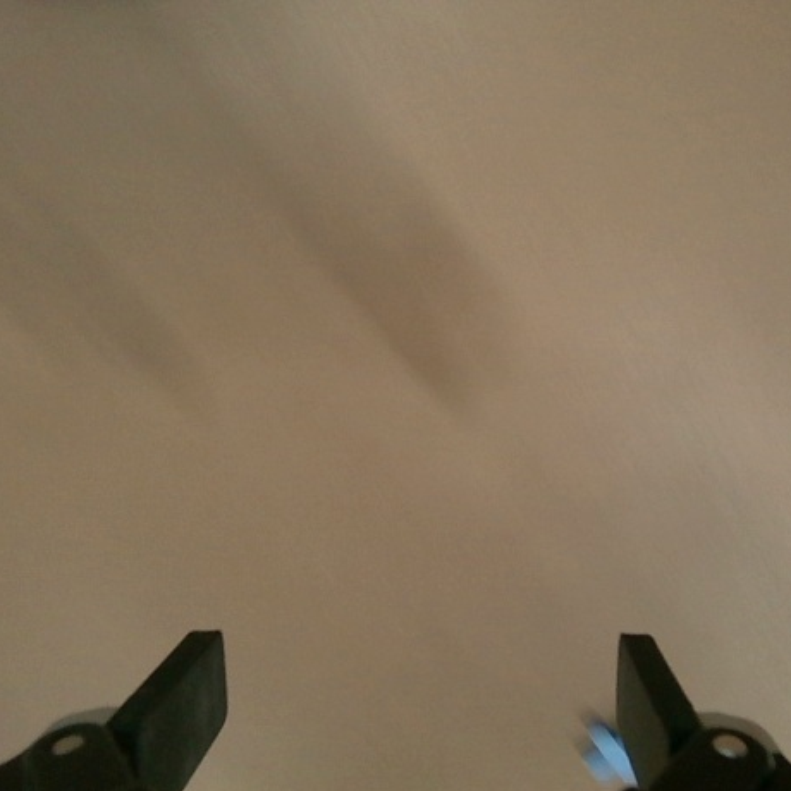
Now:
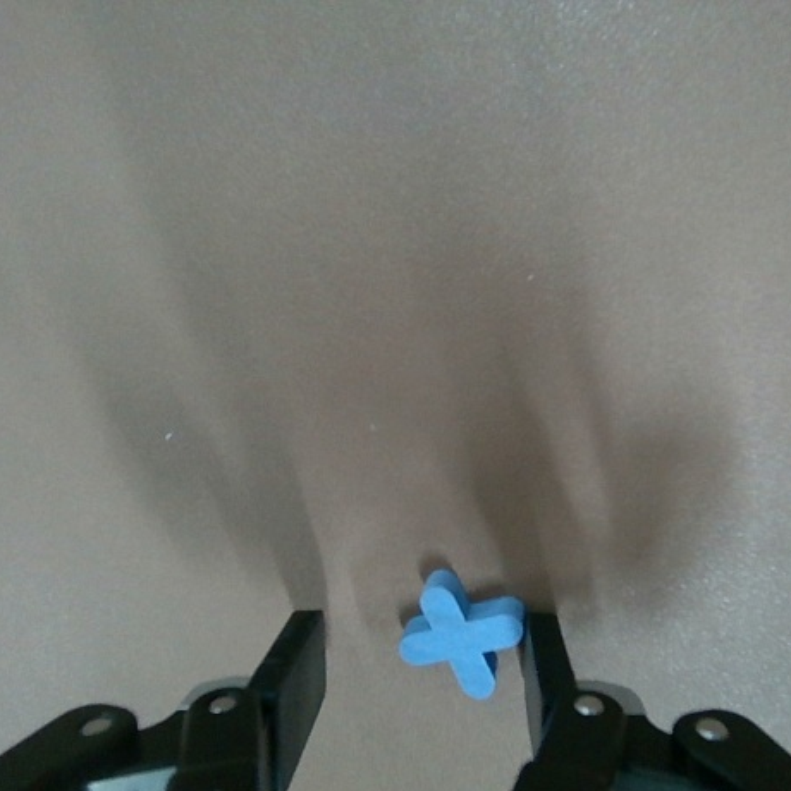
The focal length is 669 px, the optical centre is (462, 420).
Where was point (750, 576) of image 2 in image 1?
[666, 515]
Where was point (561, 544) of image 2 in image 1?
[563, 540]
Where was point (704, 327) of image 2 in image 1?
[588, 406]
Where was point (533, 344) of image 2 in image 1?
[506, 448]
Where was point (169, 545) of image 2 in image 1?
[347, 632]
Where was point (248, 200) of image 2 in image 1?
[324, 435]
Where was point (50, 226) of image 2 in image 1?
[214, 490]
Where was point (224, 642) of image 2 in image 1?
[399, 671]
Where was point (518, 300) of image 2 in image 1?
[488, 429]
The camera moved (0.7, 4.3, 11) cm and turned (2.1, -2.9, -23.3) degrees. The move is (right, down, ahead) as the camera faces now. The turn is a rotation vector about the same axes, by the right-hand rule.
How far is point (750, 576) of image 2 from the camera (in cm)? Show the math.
Match in image 1: (666, 515)
Lens distortion: small
With the camera's turn undone = (666, 515) rotated by (-2.1, 2.9, 23.3) degrees = (644, 623)
Shift in x = 644 - 750 = -106 px
Pixels from centre = 644 - 462 = 182 px
Depth = (focal length × move right - pixels from centre × move ahead) / shift = (669 × 0.7 - 182 × 11) / (-106) = (468.3 - 2002) / (-106) = -1533.7 / (-106) = 14.5 cm
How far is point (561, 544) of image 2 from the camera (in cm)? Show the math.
Match in image 1: (563, 540)
Lens distortion: small
With the camera's turn undone = (563, 540) rotated by (-2.1, 2.9, 23.3) degrees = (536, 603)
Shift in y = 603 - 544 = 59 px
Pixels from centre = 603 - 420 = 183 px
Depth = (focal length × move down - pixels from centre × move ahead) / shift = (669 × 4.3 - 183 × 11) / 59 = (2876.7 - 2013) / 59 = 863.7 / 59 = 14.6 cm
